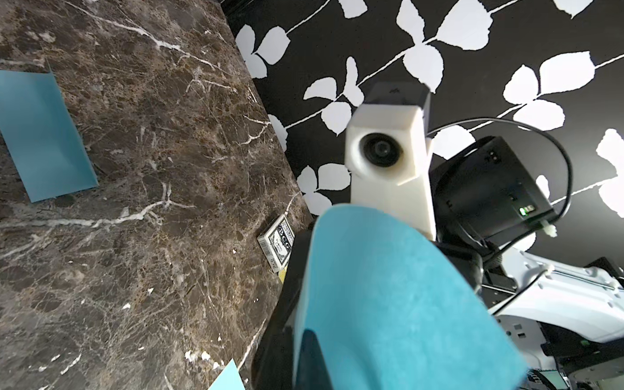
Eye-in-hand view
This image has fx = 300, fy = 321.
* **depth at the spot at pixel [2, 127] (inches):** 9.5
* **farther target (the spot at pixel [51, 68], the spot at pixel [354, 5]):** spot at pixel [354, 5]
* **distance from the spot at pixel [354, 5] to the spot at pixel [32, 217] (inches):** 27.9
